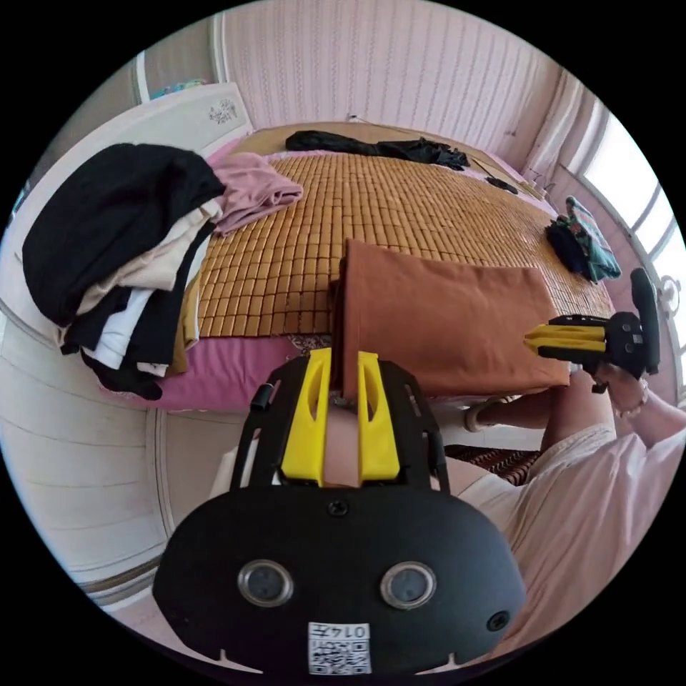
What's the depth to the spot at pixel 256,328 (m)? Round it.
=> Maybe 0.38 m.
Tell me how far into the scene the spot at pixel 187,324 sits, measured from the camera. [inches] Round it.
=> I'd say 14 in.
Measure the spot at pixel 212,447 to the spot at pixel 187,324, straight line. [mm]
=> About 797 mm apart.
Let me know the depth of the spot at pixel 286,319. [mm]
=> Roughly 387 mm.
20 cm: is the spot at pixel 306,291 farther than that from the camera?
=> Yes
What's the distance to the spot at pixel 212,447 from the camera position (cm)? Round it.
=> 81 cm.
